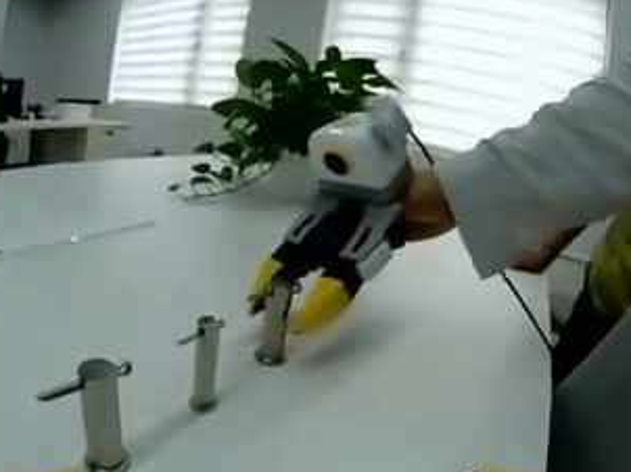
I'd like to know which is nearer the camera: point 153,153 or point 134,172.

Point 134,172

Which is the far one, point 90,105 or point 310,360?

Point 90,105

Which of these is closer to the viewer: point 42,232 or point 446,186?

Point 446,186

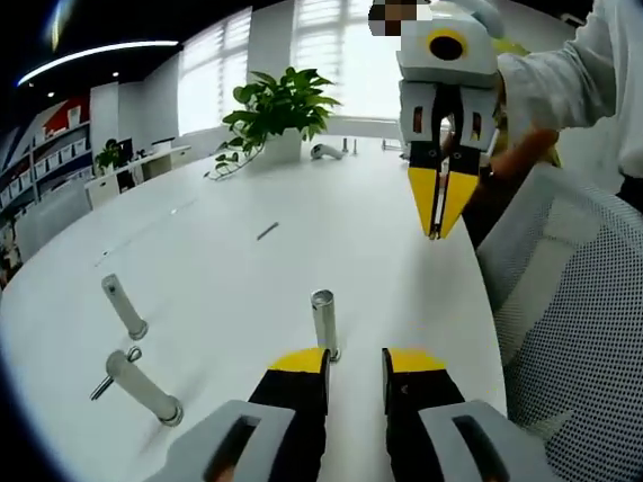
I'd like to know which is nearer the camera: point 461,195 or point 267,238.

Point 461,195

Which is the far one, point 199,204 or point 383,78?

Point 383,78

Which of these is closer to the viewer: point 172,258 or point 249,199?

Point 172,258

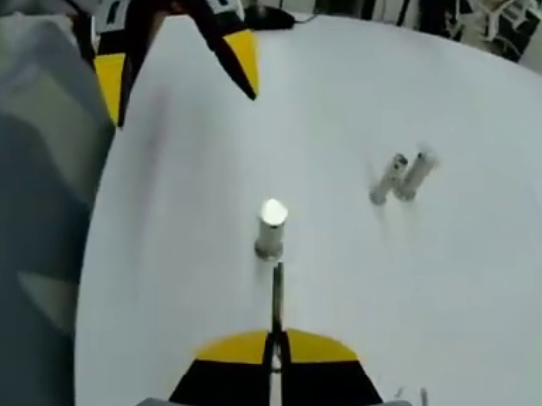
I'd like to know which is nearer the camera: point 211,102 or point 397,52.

Point 211,102

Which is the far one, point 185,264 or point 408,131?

Point 408,131

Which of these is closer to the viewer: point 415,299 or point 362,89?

Point 415,299

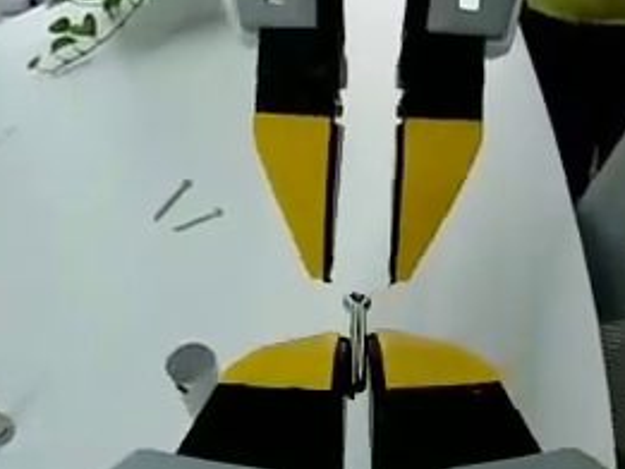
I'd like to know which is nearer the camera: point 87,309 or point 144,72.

Point 87,309

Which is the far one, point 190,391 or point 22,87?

Point 22,87

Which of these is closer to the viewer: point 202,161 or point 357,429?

Point 357,429

